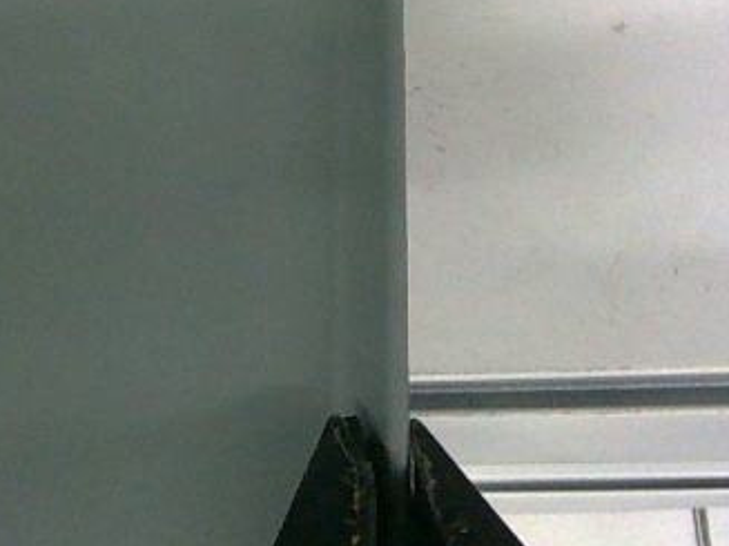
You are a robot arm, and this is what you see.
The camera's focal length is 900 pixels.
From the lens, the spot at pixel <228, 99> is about 12.5 centimetres away.
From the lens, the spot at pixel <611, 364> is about 22.1 centimetres away.
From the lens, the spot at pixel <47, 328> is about 11.7 centimetres away.
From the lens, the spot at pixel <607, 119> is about 24.2 centimetres away.
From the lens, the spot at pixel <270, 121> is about 12.3 centimetres away.
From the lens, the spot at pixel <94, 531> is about 10.7 centimetres away.
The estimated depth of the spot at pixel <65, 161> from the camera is 12.5 centimetres.
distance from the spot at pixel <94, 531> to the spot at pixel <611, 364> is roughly 14.7 centimetres
